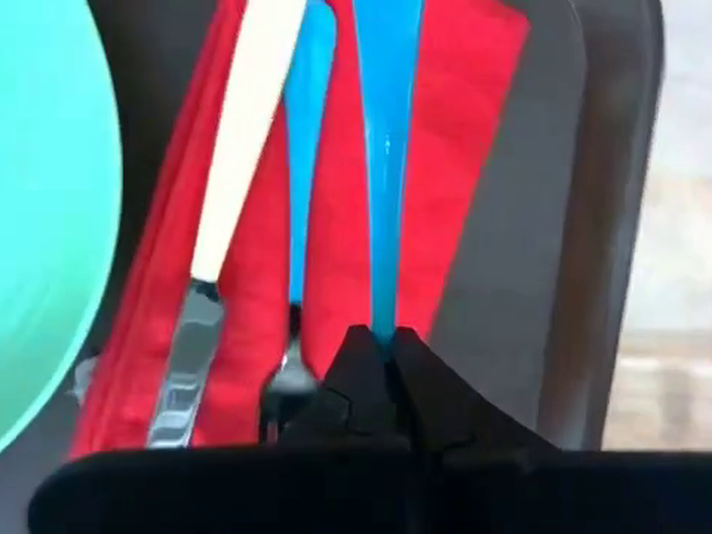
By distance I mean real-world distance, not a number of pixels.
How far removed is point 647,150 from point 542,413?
0.125m

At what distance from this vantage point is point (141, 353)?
0.566ft

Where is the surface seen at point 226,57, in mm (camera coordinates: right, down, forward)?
(-45, -72, 165)

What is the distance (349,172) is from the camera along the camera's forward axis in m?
0.180

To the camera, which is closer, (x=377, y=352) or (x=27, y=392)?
(x=377, y=352)

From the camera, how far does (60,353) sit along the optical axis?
15.5 cm

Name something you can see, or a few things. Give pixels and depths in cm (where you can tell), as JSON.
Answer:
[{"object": "blue handle", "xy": [386, 303]}, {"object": "blue-handled spoon", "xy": [378, 149], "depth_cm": 10.5}, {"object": "napkin", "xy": [467, 119], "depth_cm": 19.2}, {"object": "cream-handled knife", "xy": [238, 149], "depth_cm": 16.6}, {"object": "blue-handled fork", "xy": [306, 165], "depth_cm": 17.6}]

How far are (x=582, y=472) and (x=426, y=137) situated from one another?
6.51 inches

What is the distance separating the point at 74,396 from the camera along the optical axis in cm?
18.4

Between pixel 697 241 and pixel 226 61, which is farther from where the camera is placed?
pixel 697 241

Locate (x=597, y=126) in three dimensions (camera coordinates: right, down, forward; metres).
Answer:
(0.104, -0.060, 0.207)

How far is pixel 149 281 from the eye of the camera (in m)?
0.169

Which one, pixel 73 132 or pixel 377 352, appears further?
pixel 73 132

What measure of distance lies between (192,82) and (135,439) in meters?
0.132

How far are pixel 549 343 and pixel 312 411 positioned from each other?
0.565 feet

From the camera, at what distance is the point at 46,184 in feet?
0.532

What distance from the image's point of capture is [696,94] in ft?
0.710

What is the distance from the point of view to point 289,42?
0.530 ft
